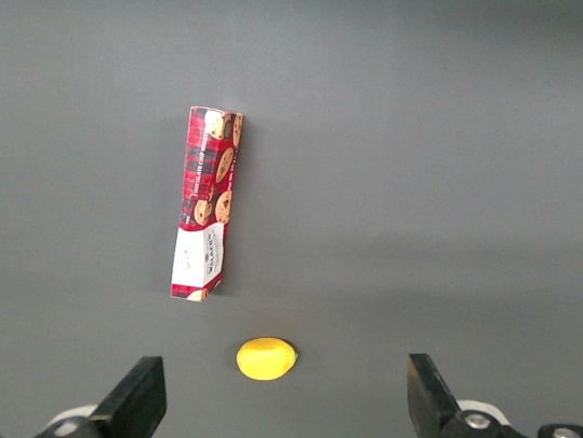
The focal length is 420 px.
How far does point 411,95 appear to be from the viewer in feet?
1.735

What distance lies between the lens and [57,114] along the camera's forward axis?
551 millimetres

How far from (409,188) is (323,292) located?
18.6 cm

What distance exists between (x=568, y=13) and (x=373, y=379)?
1.816 feet

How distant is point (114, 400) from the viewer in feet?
0.370

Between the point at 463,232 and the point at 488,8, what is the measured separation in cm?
28.7

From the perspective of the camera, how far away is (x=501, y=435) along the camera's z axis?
9.2 centimetres

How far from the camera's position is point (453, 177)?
548mm

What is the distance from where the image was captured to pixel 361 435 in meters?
0.635

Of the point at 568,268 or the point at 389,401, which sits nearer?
the point at 568,268

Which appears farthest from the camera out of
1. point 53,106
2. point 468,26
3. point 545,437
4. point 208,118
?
point 53,106

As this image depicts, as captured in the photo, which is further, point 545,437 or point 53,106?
point 53,106

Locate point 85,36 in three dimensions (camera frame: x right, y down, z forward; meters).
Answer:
(-0.255, -0.227, 0.531)

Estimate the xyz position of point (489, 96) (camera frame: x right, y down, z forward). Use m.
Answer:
(0.256, -0.158, 0.524)

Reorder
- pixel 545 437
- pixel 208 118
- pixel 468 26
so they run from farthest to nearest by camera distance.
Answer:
1. pixel 468 26
2. pixel 208 118
3. pixel 545 437

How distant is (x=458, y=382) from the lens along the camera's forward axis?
63.8 centimetres

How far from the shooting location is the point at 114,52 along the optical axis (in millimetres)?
533

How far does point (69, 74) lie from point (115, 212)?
0.182 m

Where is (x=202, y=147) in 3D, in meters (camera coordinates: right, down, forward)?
(-0.098, -0.079, 0.470)

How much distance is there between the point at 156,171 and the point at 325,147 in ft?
0.736

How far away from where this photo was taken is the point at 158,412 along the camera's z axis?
5.37 inches

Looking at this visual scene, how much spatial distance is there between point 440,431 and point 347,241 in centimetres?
47.5
